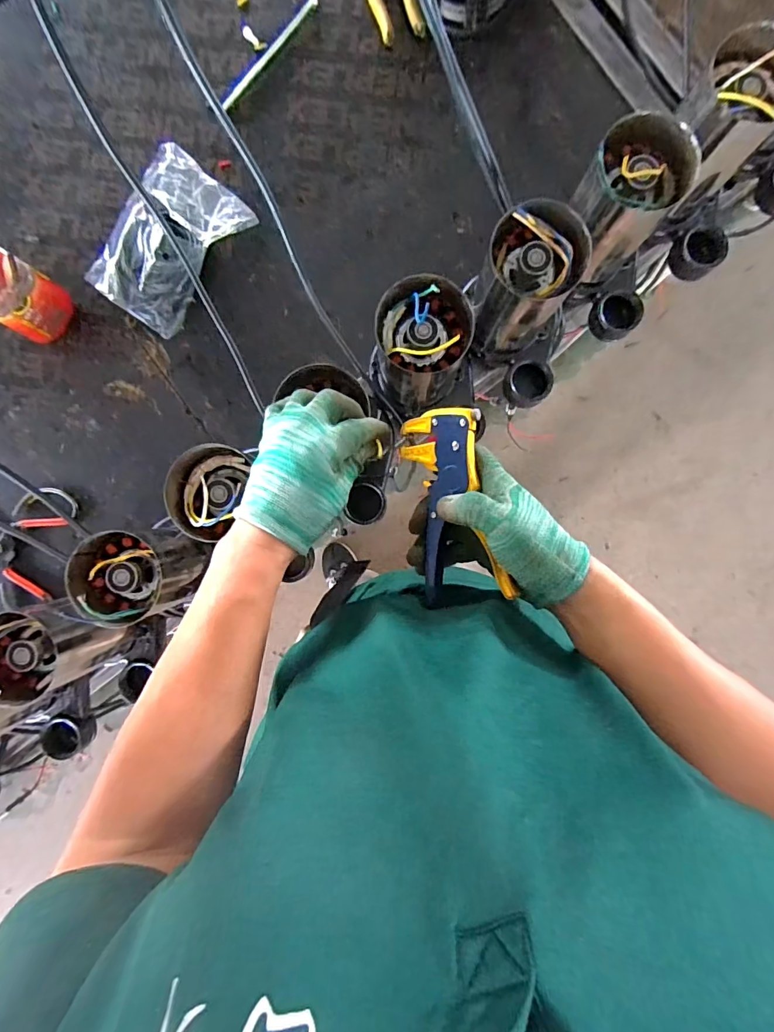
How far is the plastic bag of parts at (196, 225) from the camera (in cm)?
58.2
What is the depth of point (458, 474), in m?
0.390
